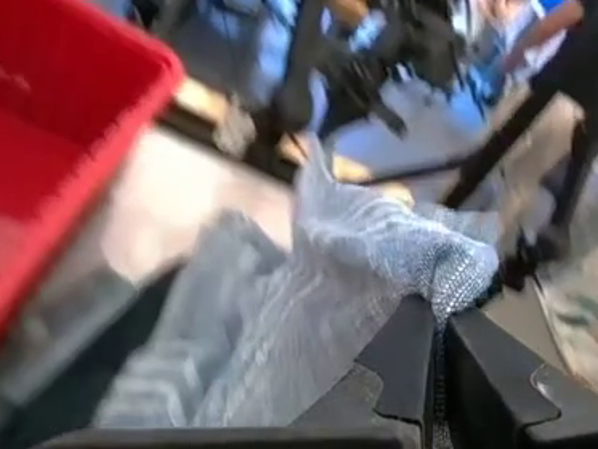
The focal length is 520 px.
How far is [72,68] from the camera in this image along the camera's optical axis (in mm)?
714

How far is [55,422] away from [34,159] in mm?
425

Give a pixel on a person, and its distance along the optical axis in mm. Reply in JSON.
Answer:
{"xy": [593, 50], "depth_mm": 803}

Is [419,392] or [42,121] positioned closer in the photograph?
[419,392]

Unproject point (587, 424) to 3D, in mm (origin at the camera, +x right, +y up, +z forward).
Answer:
(31, -22, 52)

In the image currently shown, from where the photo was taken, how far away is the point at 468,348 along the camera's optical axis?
7.6cm

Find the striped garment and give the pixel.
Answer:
[408, 260]

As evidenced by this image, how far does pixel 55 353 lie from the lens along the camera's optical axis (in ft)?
1.740

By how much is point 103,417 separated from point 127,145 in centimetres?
26.3

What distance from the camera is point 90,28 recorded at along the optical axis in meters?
0.674

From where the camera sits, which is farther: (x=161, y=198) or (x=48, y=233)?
(x=161, y=198)

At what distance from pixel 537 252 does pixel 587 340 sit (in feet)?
6.867

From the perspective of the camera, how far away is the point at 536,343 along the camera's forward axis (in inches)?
106.25

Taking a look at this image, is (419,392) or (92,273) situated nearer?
(419,392)

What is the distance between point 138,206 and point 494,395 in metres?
0.793

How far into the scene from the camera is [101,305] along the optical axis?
63.7 cm

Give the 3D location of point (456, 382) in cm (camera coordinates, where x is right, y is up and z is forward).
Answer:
(2.6, -2.7, 8.4)

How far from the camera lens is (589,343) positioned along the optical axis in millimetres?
2681

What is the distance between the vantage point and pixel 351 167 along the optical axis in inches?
45.81
